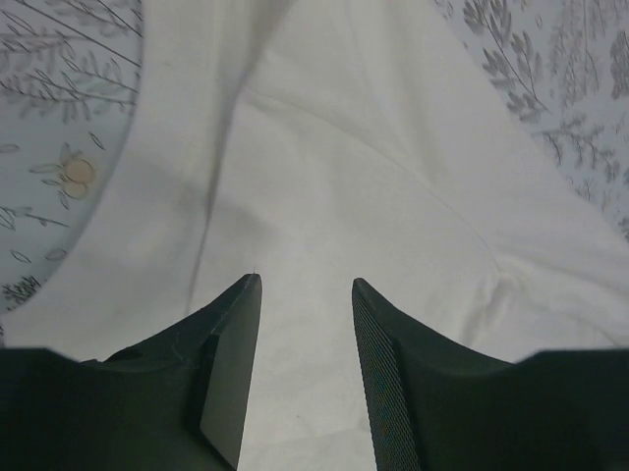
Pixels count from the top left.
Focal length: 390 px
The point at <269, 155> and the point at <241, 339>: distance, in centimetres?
10.1 centimetres.
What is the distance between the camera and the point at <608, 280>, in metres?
0.364 metres.
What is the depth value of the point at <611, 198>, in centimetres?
31.8 centimetres.
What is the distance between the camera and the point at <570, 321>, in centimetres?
35.7 centimetres.
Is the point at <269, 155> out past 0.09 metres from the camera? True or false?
True.
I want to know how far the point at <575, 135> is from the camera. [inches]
10.6 inches.
